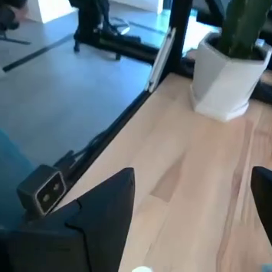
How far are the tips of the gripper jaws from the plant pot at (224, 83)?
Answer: Measured at the fingertips, my distance to the plant pot at (224, 83) is 37.2 cm.
